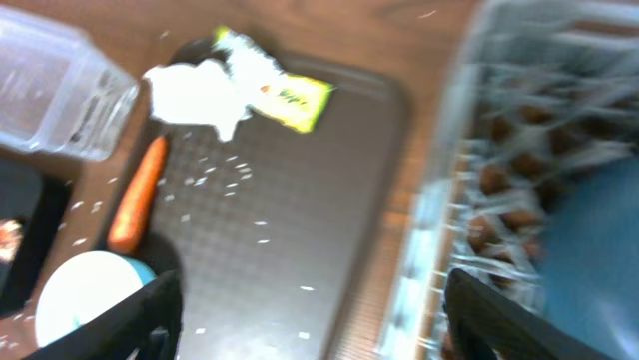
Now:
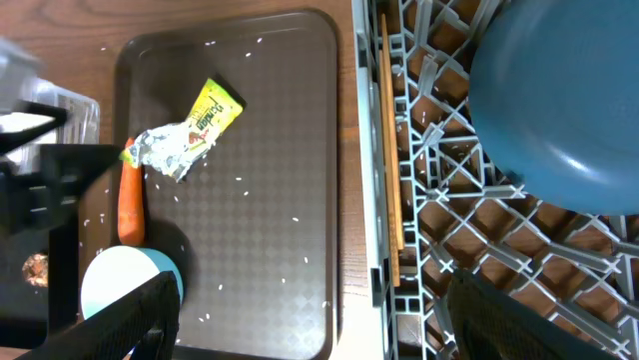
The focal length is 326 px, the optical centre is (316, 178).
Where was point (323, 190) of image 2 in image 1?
[347, 269]
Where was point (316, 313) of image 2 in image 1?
out of view
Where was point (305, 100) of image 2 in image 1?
[358, 168]
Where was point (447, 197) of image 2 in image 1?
hidden
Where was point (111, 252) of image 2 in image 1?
[94, 255]
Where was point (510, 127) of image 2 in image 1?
[593, 305]
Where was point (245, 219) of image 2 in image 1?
[252, 267]
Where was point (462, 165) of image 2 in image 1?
hidden
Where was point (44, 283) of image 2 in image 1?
[6, 257]
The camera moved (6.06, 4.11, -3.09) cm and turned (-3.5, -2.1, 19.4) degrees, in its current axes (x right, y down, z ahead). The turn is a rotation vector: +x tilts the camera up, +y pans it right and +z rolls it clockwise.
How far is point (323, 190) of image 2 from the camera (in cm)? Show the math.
Same point in image 1: (347, 269)
Lens distortion: small
Without the rotation = (347, 269) rotated by (3.5, 2.1, -19.4) degrees = (383, 231)
Disparity in x = 383 − 323 = 60 px
Pixels from centre = 383 − 316 = 67 px
Depth = (focal length × move right − pixels from centre × move ahead) / disparity = (326 × 6.06 − 67 × (-3.09)) / 60 = (1975.56 − (-207.03)) / 60 = 2182.59 / 60 = 36.4 cm
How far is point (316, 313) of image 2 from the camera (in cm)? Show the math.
Same point in image 1: out of view, so can't triangulate
Estimated depth ≈ 35.7 cm
